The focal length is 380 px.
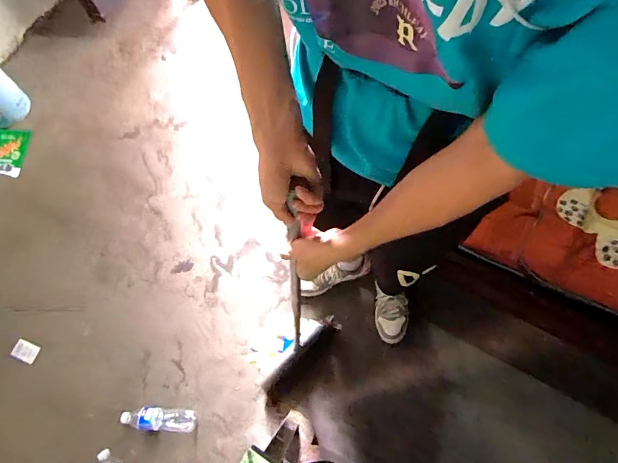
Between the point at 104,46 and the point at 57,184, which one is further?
the point at 104,46

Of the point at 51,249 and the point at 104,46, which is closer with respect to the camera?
the point at 51,249

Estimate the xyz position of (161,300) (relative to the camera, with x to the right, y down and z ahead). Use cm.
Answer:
(-49.1, 23.0, 125.8)

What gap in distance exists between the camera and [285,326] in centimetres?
121.0

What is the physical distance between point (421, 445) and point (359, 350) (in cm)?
31.8

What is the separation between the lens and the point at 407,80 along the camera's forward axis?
322mm

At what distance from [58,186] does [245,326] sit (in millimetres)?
871

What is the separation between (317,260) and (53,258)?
120.1 cm

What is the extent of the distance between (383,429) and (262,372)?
39.5cm

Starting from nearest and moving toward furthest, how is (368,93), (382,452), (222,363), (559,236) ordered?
(368,93) < (559,236) < (382,452) < (222,363)

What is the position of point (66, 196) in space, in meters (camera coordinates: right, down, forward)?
(-0.878, -0.126, 1.373)

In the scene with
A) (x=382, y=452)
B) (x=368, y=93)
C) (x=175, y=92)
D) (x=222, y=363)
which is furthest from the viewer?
(x=175, y=92)

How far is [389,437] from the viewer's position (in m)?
1.101

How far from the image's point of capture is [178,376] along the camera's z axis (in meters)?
1.172

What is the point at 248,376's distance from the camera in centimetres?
117.1

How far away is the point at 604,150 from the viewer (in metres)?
0.248

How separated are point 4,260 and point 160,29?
106.3cm

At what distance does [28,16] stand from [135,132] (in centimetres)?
74.2

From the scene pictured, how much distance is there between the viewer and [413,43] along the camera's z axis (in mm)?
269

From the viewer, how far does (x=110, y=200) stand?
1.370 meters

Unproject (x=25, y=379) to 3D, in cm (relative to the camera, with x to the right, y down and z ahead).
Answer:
(-87.1, 45.7, 116.5)

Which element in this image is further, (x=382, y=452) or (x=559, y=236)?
(x=382, y=452)

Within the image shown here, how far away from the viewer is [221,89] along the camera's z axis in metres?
1.482
